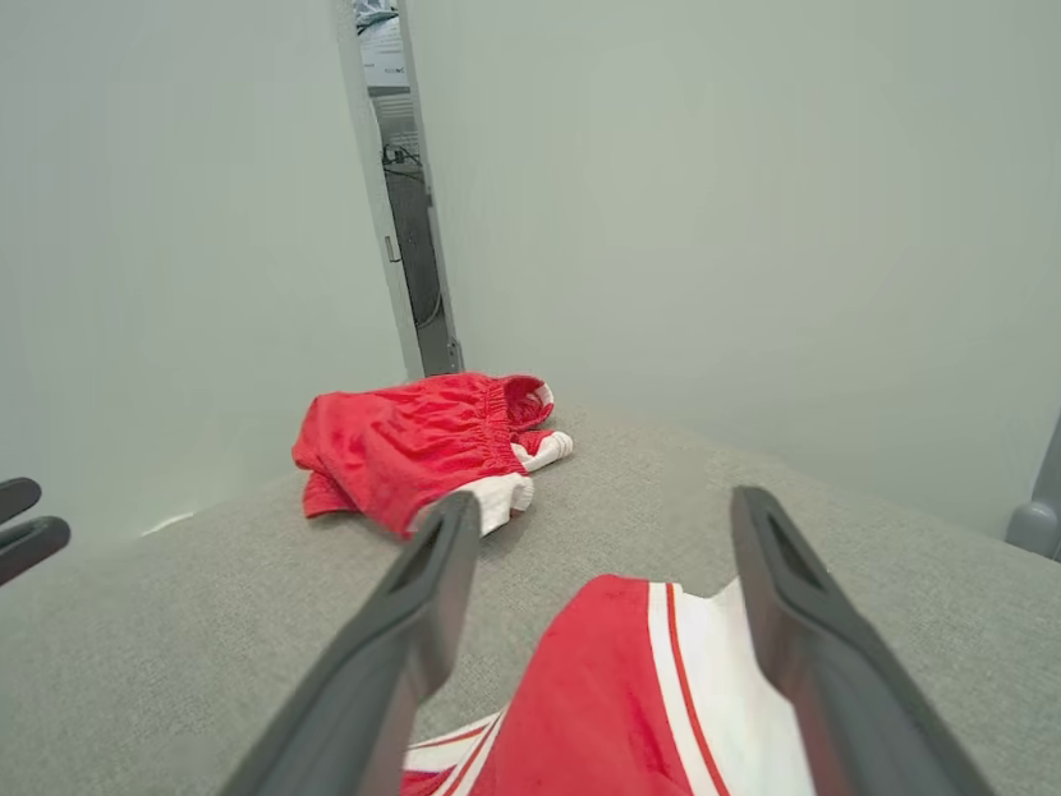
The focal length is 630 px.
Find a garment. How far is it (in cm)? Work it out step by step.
Location: (436, 436)
Edge pixels: (294, 459), (571, 450)
Apparent span = sqrt((571 - 294)^2 + (459 - 450)^2) = 277 px
Actual span: about 19.4 cm
Depth = focal length * actual span / apparent span = 630 * 19.4 / 277 = 44.1 cm
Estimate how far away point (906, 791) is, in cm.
6.0
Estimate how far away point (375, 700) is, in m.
0.070
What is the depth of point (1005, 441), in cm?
60.6
